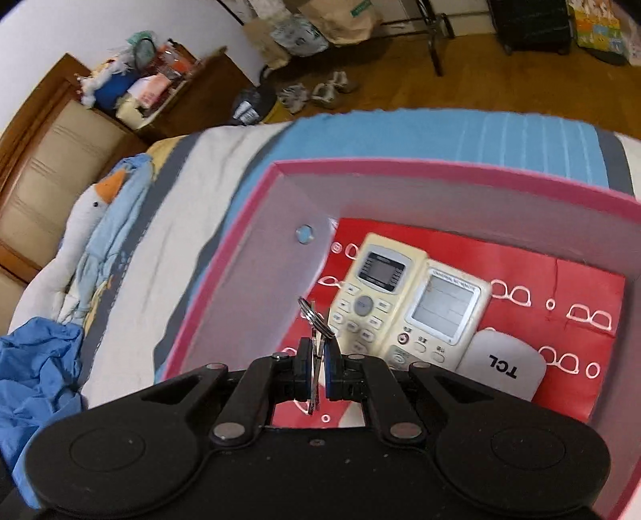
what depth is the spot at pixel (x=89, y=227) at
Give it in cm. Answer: I'd estimate 64.7 centimeters.
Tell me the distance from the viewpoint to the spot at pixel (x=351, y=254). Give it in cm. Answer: Looks like 25.2 centimeters.
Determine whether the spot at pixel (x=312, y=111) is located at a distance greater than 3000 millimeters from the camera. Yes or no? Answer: no
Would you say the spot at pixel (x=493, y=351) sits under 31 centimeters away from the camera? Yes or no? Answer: yes
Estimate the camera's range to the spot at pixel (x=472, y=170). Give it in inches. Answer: 5.1 inches or so.
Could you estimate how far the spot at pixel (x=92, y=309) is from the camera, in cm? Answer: The depth is 66.2 centimeters.
